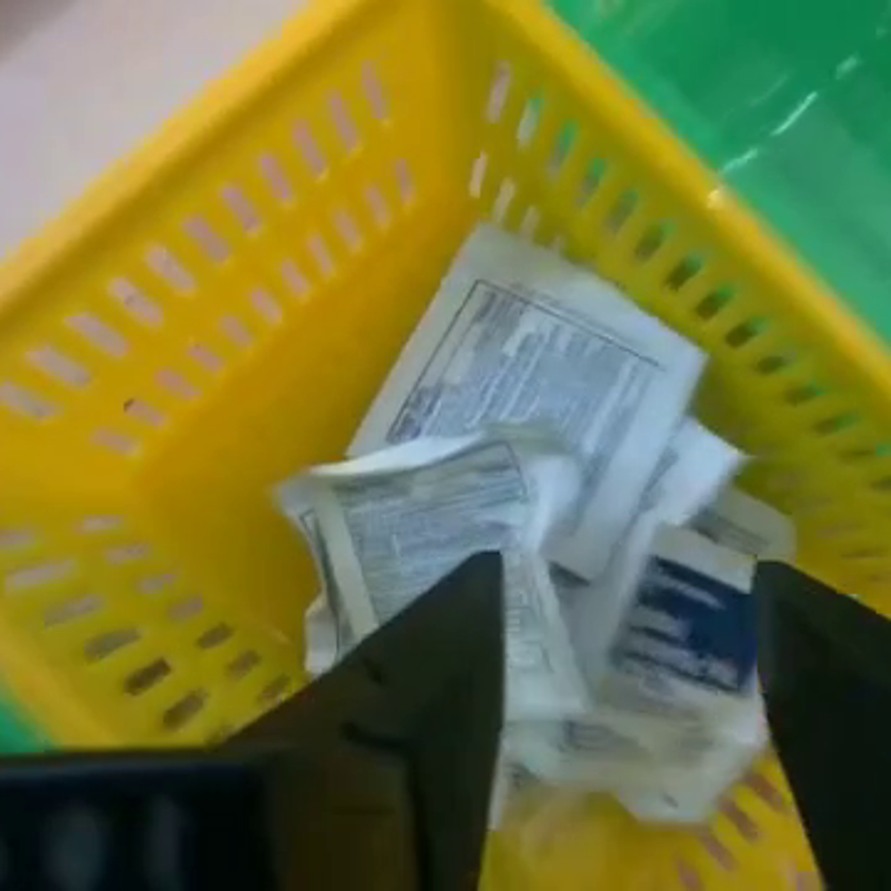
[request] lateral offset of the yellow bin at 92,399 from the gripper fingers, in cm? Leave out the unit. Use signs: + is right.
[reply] -8.7
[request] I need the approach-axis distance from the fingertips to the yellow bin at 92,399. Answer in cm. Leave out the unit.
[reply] 2.7
